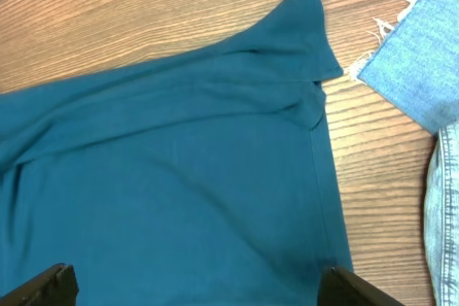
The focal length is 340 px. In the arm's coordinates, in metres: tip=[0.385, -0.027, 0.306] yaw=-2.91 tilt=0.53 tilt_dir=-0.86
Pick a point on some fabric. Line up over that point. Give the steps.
Fabric: at (448, 67)
Spot straight below the gripper: (267, 199)
Gap right in the picture ≈ 0.188 m
Gap up in the picture ≈ 0.144 m
Picture right, in the arm's axes = (cos(yaw), sin(yaw)) = (cos(-2.91), sin(-2.91)) = (-0.973, -0.230)
Picture up, in the arm's axes = (-sin(yaw), cos(yaw)) = (0.230, -0.973)
Move = gap right × picture right + gap up × picture up = 0.188 × (-0.973, -0.230) + 0.144 × (0.230, -0.973) = (-0.150, -0.183) m
Goal = tip + move = (0.385, -0.027) + (-0.150, -0.183) = (0.235, -0.210) m
Length of the move = √((-0.150)² + (-0.183)²) = 0.237 m
Lined up to begin with (within 0.02 m)? 0.237 ≥ 0.02, so no
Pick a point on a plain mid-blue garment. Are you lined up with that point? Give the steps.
Plain mid-blue garment: at (145, 170)
Spot straight below the gripper: (267, 199)
Gap right in the picture ≈ -0.159 m
Gap up in the picture ≈ 0.034 m
Picture right, in the arm's axes = (cos(yaw), sin(yaw)) = (cos(-2.91), sin(-2.91)) = (-0.973, -0.230)
Picture up, in the arm's axes = (-sin(yaw), cos(yaw)) = (0.230, -0.973)
Move = gap right × picture right + gap up × picture up = -0.159 × (-0.973, -0.230) + 0.034 × (0.230, -0.973) = (0.163, 0.003) m
Goal = tip + move = (0.385, -0.027) + (0.163, 0.003) = (0.548, -0.024) m
Length of the move = √(0.163² + 0.003²) = 0.163 m
Lined up (within 0.02 m)? 0.163 ≥ 0.02, so no
